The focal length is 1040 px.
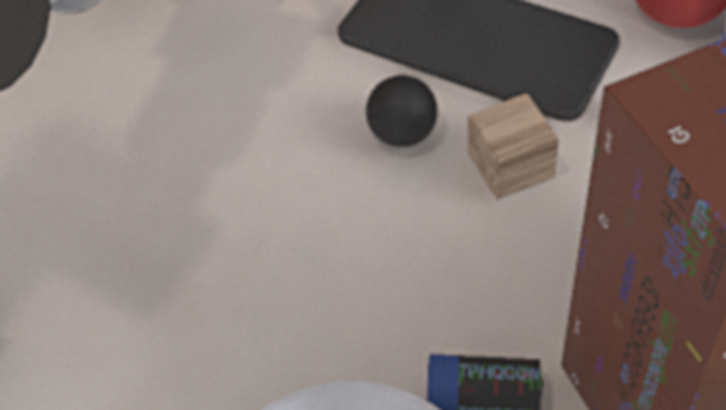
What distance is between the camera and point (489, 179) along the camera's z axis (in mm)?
549

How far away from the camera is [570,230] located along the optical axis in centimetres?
53.7

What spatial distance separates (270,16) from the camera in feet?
2.113

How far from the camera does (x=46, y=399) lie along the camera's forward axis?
504 millimetres

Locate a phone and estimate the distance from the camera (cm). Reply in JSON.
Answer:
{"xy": [481, 38], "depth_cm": 60.9}
